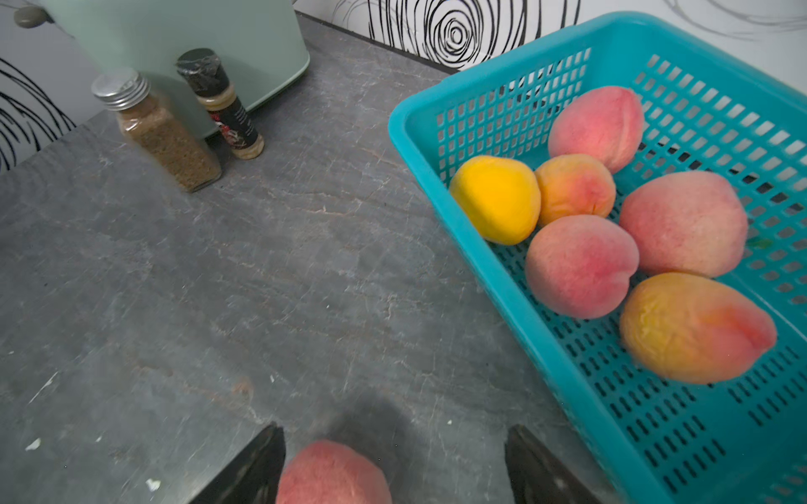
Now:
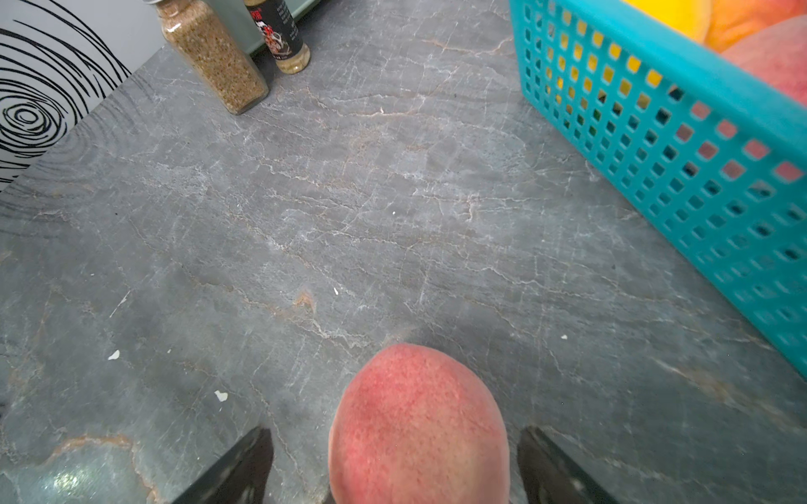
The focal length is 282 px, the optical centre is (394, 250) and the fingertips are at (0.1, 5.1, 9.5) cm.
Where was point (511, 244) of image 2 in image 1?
[418, 341]
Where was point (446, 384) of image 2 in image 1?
[346, 482]
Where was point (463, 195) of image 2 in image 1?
[385, 294]
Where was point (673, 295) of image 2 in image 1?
[523, 388]
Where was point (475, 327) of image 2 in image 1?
[385, 414]
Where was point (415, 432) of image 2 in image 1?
out of view
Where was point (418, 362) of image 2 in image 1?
[328, 464]
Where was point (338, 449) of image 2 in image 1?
out of view
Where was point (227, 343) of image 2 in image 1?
[163, 430]
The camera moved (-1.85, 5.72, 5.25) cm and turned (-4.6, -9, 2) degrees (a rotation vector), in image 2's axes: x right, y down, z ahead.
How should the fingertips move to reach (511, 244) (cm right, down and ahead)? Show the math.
In image 1: (418, 341)
Lens distortion: small, but non-square pixels can throw off triangulation
Estimated depth ≈ 19.2 cm
Right of the camera = (x − centre x) × depth ÷ focal length = (511 − 394) × 19.2 ÷ 282 = 8.0 cm
Down from the camera = (y − centre y) × depth ÷ focal length = (244 − 250) × 19.2 ÷ 282 = -0.4 cm
From the fingertips = (right, down, depth) − fingertips = (8.0, -0.4, 19.2) − (0.1, 5.1, 9.5) = (7.9, -5.5, 9.7) cm
If I closed now, would that point be between the fingertips? no
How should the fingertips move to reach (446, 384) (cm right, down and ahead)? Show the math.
In image 1: (346, 482)
Lens distortion: small, but non-square pixels can throw off triangulation
Estimated depth ≈ 11.5 cm
Right of the camera ≈ 2.1 cm
Down from the camera ≈ 5.1 cm
From the fingertips = (right, down, depth) − fingertips = (2.1, 5.1, 11.5) − (0.1, 5.1, 9.5) = (2.0, 0.0, 2.0) cm
If I closed now, would that point be between the fingertips? no
